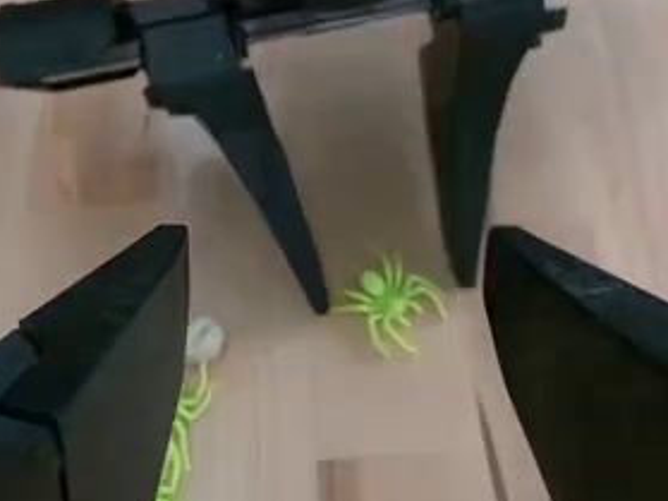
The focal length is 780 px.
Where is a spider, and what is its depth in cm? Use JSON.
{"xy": [389, 296], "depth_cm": 22.2}
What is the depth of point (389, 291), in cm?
22.3
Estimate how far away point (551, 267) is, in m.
0.091
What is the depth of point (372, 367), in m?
0.211
